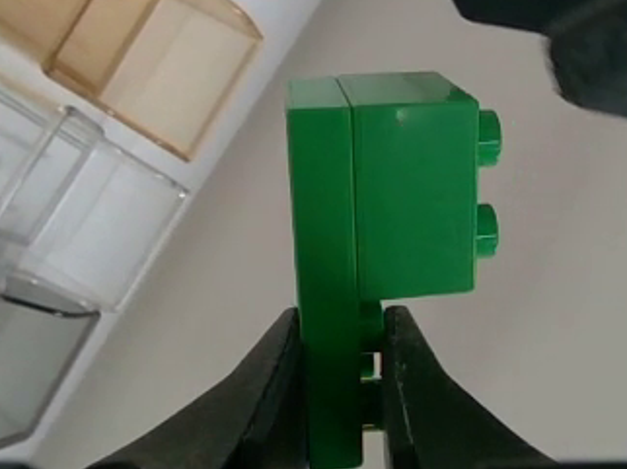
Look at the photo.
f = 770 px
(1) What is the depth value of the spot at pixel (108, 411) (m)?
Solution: 0.655
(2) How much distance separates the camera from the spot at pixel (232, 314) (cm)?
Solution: 65.3
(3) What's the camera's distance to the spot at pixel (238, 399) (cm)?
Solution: 9.8
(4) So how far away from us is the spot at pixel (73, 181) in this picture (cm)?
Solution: 46.1
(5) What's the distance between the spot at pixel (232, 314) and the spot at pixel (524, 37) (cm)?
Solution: 34.5
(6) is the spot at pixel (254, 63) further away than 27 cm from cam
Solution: Yes.
